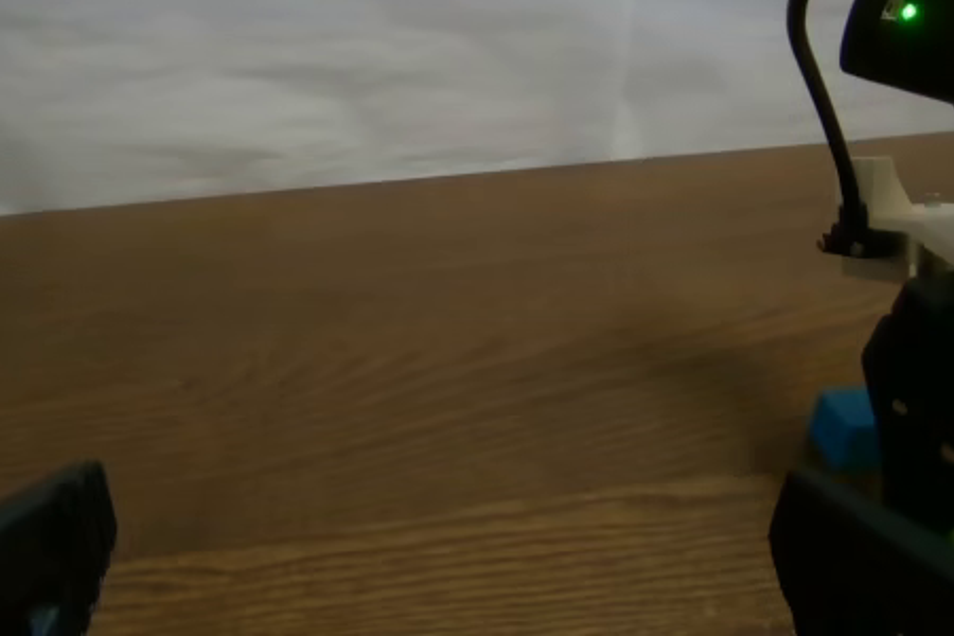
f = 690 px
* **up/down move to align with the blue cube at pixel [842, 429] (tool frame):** 13.8 centimetres down
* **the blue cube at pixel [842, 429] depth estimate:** 31.5 centimetres
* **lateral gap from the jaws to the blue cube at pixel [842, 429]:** 17.7 centimetres to the right
